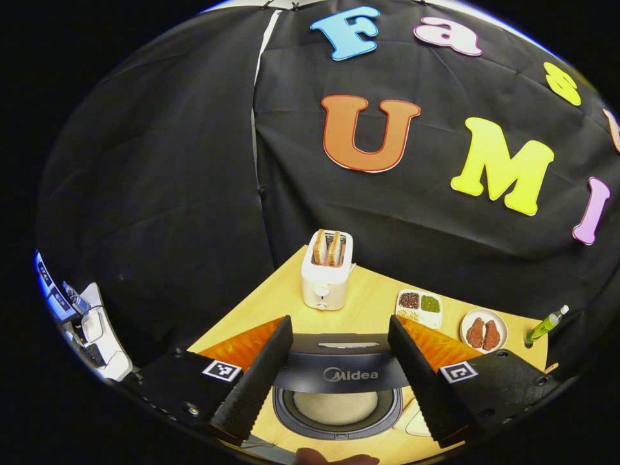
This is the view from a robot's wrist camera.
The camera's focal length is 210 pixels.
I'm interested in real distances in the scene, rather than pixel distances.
What's the spatial distance between the spot at pixel (303, 316) and the spot at pixel (301, 381)?
~392 mm
What's the spatial distance between the spot at pixel (367, 185) and the spot at pixel (225, 156)?
~509 mm
What's the spatial distance between the spot at pixel (289, 246) and the spot at pixel (394, 259)?
~470 mm
is the spot at pixel (447, 93) behind the spot at pixel (225, 156) depth-wise
no
Distance to the spot at pixel (367, 185) exceeds distance to the spot at pixel (301, 381) by how much?
~514 mm
In terms of distance to the camera, which is greater: the spot at pixel (303, 316) or the spot at pixel (289, 246)?
the spot at pixel (289, 246)
